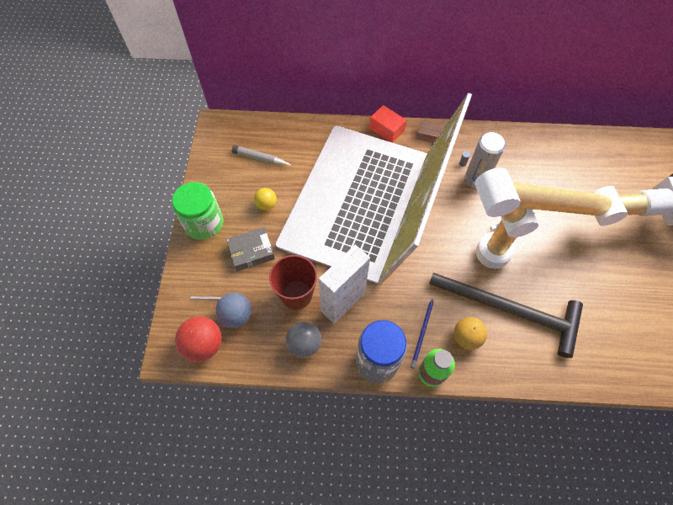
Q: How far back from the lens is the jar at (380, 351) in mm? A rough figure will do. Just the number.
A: 784
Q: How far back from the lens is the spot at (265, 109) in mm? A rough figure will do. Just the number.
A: 1289
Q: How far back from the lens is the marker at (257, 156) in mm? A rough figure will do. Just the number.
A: 1104
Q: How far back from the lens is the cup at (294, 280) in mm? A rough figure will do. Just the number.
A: 980
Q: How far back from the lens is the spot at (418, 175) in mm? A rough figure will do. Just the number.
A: 1087
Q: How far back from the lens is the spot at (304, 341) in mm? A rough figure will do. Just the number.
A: 869
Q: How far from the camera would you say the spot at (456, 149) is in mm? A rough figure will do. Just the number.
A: 1134
